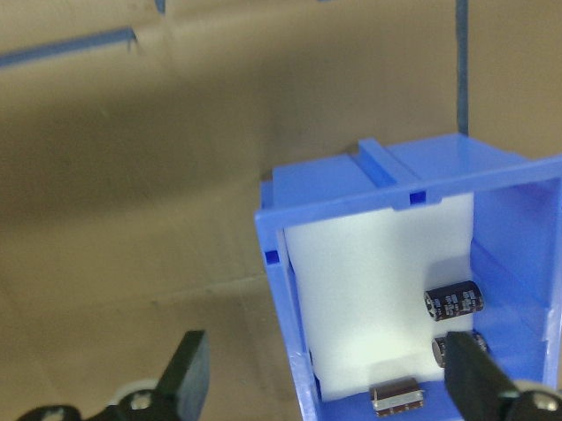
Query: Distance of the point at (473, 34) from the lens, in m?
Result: 0.349
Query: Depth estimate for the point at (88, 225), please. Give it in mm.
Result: 401
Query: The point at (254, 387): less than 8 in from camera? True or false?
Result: false
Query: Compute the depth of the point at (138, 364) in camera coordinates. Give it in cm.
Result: 45.6
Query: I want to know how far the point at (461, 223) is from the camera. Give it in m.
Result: 0.394
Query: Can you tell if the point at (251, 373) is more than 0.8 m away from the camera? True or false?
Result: false
